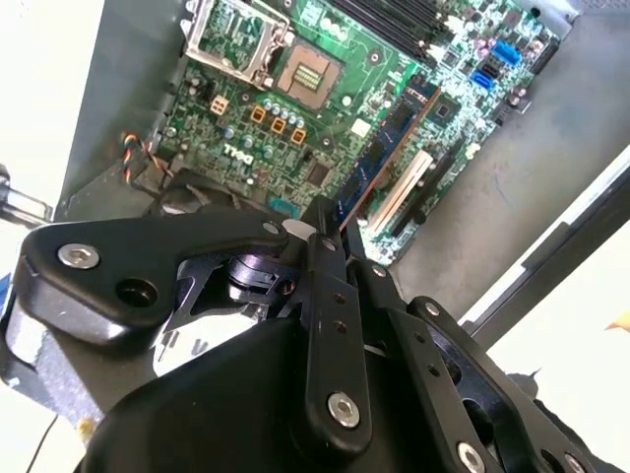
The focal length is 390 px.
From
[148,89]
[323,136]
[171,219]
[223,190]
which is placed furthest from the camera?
[323,136]

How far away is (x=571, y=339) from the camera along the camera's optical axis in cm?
49.3

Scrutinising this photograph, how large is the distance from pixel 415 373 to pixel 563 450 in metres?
0.036

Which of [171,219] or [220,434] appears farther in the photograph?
[171,219]

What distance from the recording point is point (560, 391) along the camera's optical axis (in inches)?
21.43

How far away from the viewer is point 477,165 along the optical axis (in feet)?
1.097

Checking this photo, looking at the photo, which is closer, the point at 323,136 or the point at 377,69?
the point at 377,69

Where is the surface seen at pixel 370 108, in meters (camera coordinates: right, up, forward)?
(0.046, 0.104, 0.319)

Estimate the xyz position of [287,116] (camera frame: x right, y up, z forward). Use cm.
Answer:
(-2.1, 9.8, 31.9)

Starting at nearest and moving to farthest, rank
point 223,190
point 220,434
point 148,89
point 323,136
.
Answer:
point 220,434 → point 148,89 → point 223,190 → point 323,136

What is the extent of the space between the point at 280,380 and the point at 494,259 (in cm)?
23.8

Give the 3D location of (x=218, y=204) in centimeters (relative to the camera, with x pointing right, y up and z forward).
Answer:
(-6.8, 2.2, 27.7)

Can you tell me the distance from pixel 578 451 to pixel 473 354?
0.029 meters

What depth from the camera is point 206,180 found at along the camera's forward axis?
0.956ft

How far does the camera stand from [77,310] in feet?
0.212

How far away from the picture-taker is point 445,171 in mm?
342

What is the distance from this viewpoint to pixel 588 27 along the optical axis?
0.912 feet

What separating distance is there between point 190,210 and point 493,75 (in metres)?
0.250

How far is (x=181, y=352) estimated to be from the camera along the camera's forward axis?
0.458 metres

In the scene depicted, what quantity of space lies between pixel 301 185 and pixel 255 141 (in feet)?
0.185

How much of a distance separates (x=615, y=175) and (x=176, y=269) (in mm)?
209

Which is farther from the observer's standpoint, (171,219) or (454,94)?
(454,94)

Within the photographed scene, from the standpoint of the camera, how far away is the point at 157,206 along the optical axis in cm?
23.6
